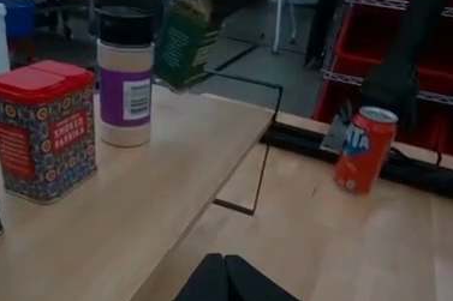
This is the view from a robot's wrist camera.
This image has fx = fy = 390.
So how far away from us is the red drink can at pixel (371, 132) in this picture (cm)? 56.4 cm.
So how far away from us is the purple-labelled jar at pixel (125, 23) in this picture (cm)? 30.1 cm.
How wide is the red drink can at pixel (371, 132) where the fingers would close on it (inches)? 2.5 in.
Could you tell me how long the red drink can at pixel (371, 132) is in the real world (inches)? 5.1 in.
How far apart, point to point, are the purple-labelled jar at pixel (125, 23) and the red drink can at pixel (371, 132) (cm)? 41.0 cm.
